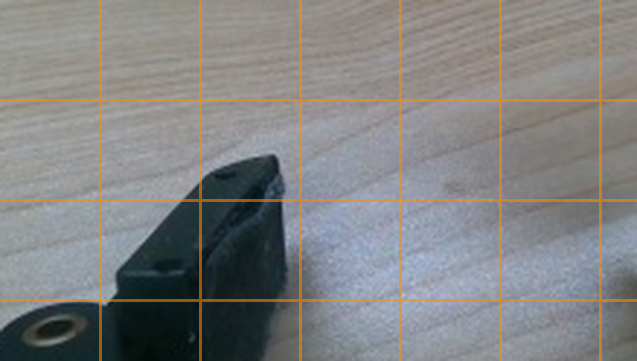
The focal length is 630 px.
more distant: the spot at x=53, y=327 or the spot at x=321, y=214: The spot at x=321, y=214.
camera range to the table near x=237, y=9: 142 mm.
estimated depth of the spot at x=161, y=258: 70 mm.
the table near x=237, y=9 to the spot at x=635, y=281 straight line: 99 mm.
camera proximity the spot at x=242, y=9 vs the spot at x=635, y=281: The spot at x=635, y=281.
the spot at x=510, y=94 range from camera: 123 mm.
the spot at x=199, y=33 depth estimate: 139 mm.
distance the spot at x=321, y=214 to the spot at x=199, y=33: 51 mm.
